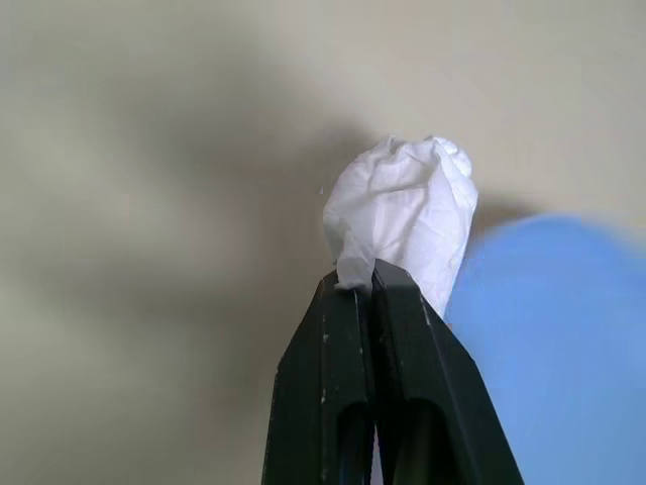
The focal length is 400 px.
Query: Give a pixel on the crumpled white tissue, and its distance along the optical axis in mm.
Result: (405,218), 99 mm
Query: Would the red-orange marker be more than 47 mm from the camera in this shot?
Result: I don't see a red-orange marker.
Query: What distance separates the spot at pixel (284,413) from the camera?
Result: 59 mm.
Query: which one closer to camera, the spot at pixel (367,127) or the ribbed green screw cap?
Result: I can't answer that: there isn't a ribbed green screw cap in the photo.
Query: Are the camera and the spot at pixel (428,221) more than 49 mm apart?
Result: Yes.
